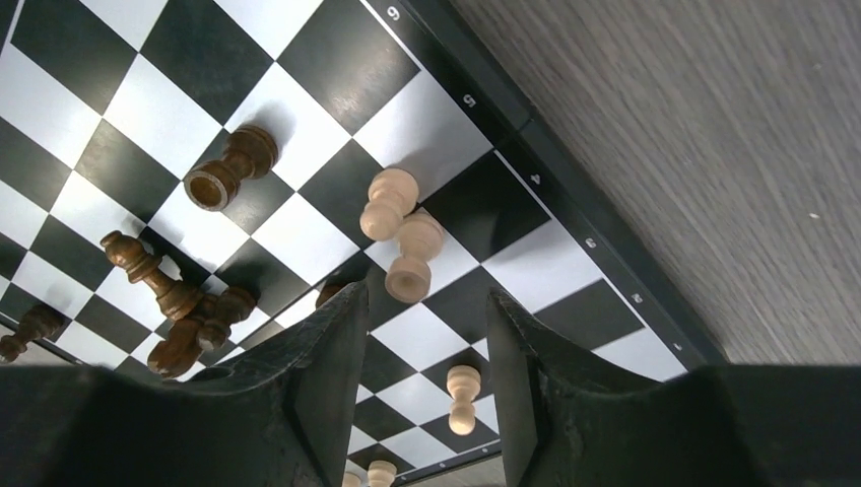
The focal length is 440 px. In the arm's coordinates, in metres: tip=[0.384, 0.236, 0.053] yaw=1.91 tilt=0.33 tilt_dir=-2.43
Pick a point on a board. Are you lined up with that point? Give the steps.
Board: pixel (369, 81)
Going straight down, the gripper lands at: (431, 259)
Gap right in the image ≈ -0.018 m
Gap up in the image ≈ 0.065 m
Image right, in the arm's axes = (cos(yaw), sin(yaw)) = (cos(1.91), sin(1.91)) = (-0.333, 0.943)
Image up, in the arm's axes = (-sin(yaw), cos(yaw)) = (-0.943, -0.333)
Move = gap right * image right + gap up * image up = -0.018 * (-0.333, 0.943) + 0.065 * (-0.943, -0.333) = (-0.055, -0.039) m
Target = tip + move = (0.384, 0.236) + (-0.055, -0.039) = (0.329, 0.197) m
Distance to move = sqrt((-0.055)^2 + (-0.039)^2) = 0.067 m
Lined up (within 0.02 m)? 0.067 >= 0.02, so no
